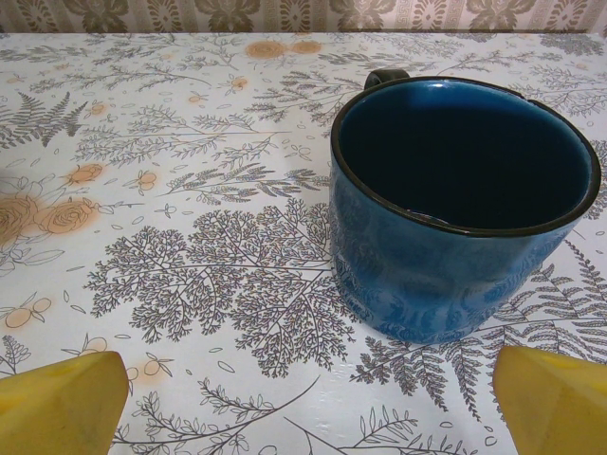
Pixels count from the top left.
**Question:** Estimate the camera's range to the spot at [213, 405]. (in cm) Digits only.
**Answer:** 15.4

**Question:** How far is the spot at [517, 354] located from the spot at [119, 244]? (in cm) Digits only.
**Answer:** 20.1

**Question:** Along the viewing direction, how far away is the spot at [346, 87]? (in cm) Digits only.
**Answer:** 31.7

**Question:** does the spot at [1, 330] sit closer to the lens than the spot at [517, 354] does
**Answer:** No.

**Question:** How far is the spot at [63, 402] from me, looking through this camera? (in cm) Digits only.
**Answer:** 7.1

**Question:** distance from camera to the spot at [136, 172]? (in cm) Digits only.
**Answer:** 25.0

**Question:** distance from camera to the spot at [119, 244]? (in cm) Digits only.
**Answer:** 21.0

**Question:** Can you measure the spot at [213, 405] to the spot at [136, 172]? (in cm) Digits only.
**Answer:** 16.6

